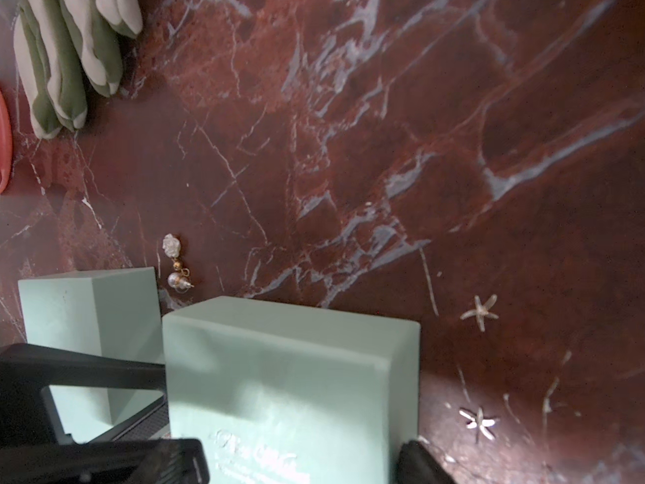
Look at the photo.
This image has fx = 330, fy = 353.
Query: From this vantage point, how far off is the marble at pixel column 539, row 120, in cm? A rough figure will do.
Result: 10 cm
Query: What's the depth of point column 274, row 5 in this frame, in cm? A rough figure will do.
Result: 14 cm
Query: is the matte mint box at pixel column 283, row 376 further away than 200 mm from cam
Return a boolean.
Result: false
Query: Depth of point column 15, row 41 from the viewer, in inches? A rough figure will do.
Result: 8 in
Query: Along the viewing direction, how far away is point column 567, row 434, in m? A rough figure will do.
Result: 0.10 m
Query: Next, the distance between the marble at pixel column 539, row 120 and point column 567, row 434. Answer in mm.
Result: 84 mm
